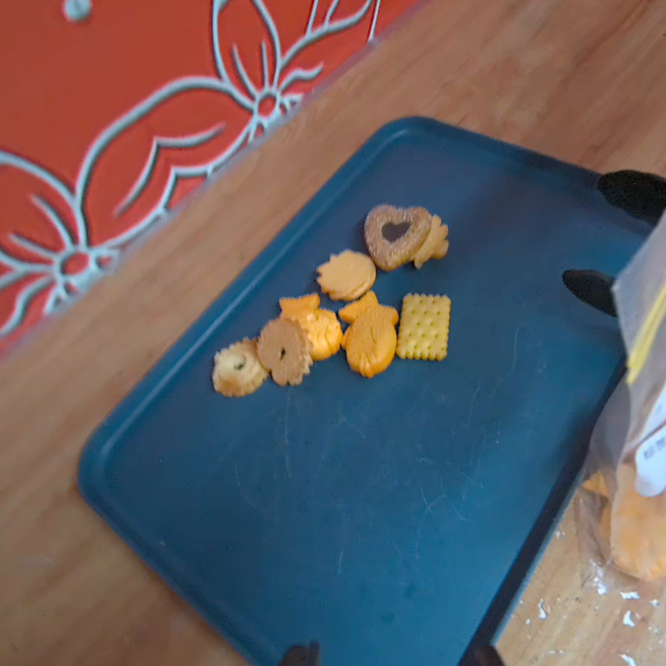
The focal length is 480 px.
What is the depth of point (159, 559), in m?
0.276
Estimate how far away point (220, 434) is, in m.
0.309
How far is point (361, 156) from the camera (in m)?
0.415
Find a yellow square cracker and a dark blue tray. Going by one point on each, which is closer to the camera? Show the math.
Yellow square cracker: pixel (423, 331), depth ≈ 31.5 cm
Dark blue tray: pixel (342, 510), depth ≈ 27.5 cm
Comparison: 27.5 < 31.5
Closer: dark blue tray
